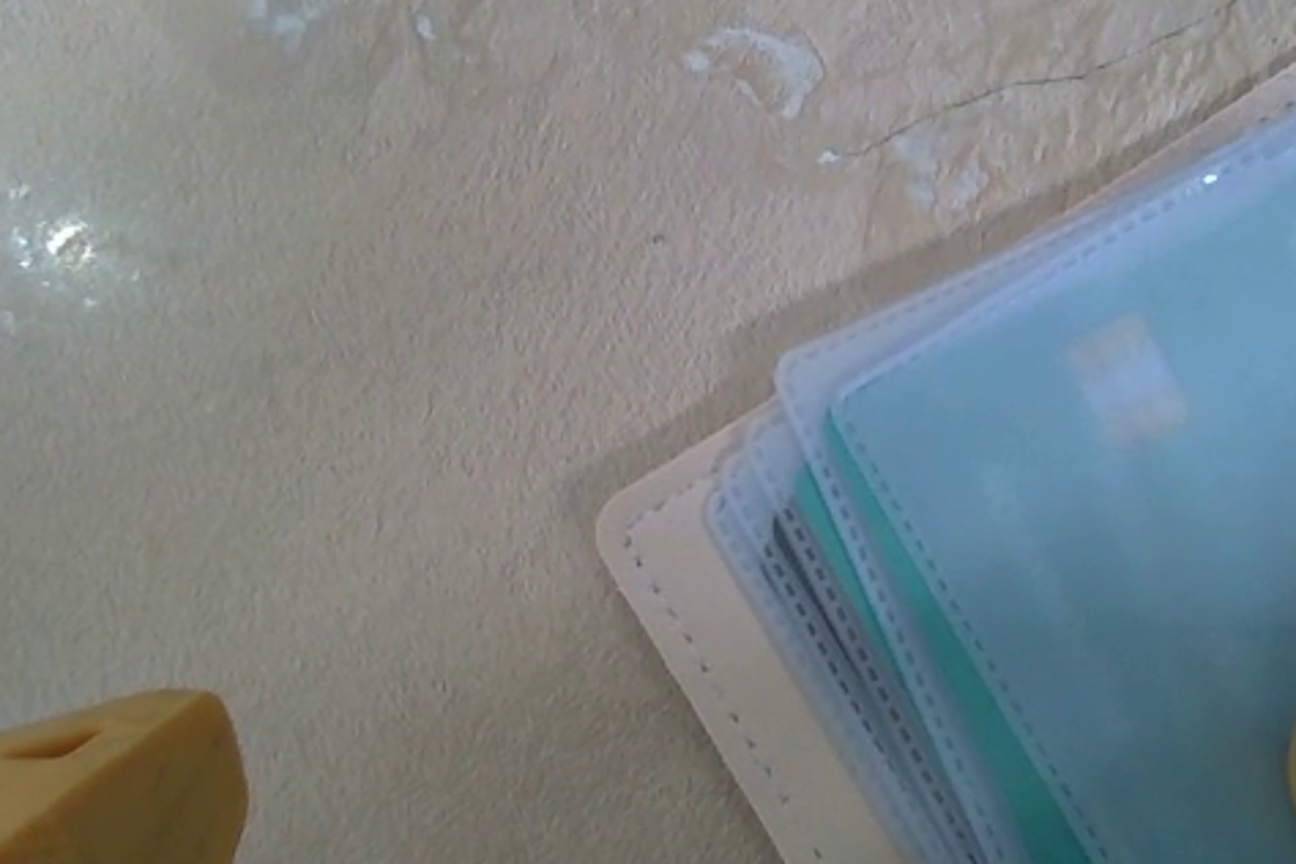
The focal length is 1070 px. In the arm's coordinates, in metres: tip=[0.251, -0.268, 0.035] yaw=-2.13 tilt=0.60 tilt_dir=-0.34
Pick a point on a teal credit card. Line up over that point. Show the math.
Teal credit card: at (1196, 561)
Where the gripper would land: (779, 685)
Error right in the picture ≈ 0.040 m
Error up in the picture ≈ 0.013 m
Picture right, in the arm's axes = (cos(yaw), sin(yaw)) = (cos(-2.13), sin(-2.13)) = (-0.531, -0.848)
Picture up, in the arm's axes = (-sin(yaw), cos(yaw)) = (0.848, -0.531)
Move = error right × picture right + error up × picture up = 0.040 × (-0.531, -0.848) + 0.013 × (0.848, -0.531) = (-0.010, -0.041) m
New position = tip + move = (0.251, -0.268) + (-0.010, -0.041) = (0.241, -0.309) m
Length of the move = √((-0.010)² + (-0.041)²) = 0.042 m
Lined up before moving (within 0.02 m)? 0.042 ≥ 0.02, so no
